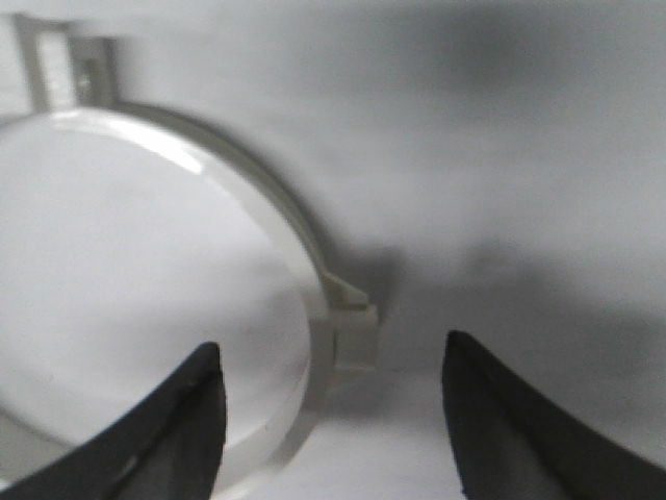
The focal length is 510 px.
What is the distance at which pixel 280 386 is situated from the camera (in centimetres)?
14.8

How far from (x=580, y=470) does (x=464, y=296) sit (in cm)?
7.4

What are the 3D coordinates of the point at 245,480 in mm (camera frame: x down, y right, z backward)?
(74, -26, -158)

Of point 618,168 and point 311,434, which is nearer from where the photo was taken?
point 618,168

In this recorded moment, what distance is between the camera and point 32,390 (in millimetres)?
148

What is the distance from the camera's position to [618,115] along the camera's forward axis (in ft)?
0.405

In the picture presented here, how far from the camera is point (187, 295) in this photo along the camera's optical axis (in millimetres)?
140

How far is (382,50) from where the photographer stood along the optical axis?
0.391 ft

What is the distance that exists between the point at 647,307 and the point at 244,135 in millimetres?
115

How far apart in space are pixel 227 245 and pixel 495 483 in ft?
0.272

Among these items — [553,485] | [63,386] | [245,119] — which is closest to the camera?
[553,485]

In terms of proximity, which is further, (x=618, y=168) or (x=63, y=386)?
(x=63, y=386)

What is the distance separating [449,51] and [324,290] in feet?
0.209

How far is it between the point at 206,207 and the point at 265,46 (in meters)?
0.042

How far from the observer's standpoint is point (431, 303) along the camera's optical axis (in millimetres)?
139

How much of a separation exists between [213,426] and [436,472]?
8.4 cm

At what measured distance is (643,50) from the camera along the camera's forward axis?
0.119m

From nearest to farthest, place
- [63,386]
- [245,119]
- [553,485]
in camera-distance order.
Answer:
[553,485], [245,119], [63,386]

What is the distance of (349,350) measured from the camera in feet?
0.433

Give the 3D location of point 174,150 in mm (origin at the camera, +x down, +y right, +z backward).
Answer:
(-19, -34, -113)

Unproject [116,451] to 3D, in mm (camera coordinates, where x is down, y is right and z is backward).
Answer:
(30, -30, -73)

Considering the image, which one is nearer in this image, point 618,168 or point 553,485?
point 553,485

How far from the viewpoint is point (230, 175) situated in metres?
0.116
